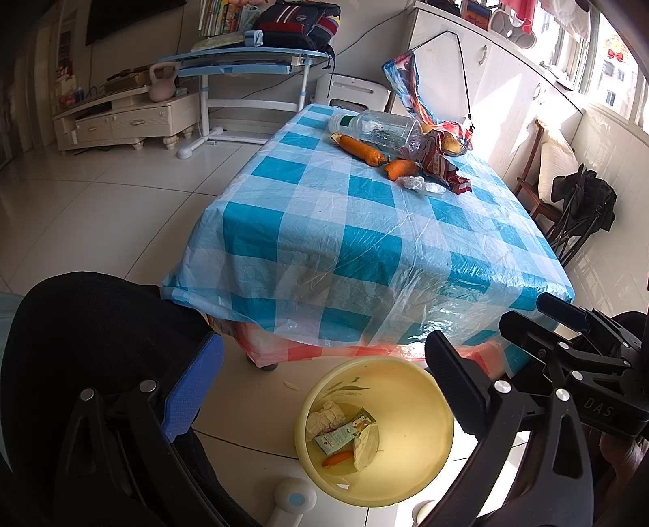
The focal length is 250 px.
Going by depth from the camera, is pixel (249, 176) the nearer one relative to pixel (363, 115)? Yes or no?
yes
Which is farther away in this picture, pixel (157, 277) or pixel (351, 183)?
pixel (157, 277)
For this image, is the camera closer to pixel (457, 281) or not, when compared with pixel (517, 382)? Yes or no?
yes
Distance of pixel (239, 319) from the lens? In centimetres, please.
about 28.2cm
Estimate the distance that separates pixel (363, 115) and pixel (239, 319). In centimetres, please.
about 34.2cm
Any idea how far pixel (351, 183) is from pixel (249, 176)? In centimetres, please.
about 11.8cm
